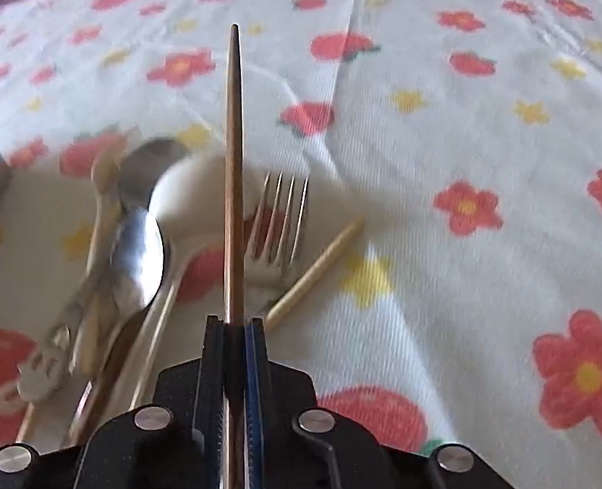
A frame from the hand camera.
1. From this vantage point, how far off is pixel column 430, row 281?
18.5cm
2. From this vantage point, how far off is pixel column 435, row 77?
27.9cm
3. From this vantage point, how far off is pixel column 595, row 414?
13.8cm
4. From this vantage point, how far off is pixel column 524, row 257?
18.7cm
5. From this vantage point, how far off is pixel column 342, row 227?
20.8cm
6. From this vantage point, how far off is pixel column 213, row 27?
36.6cm
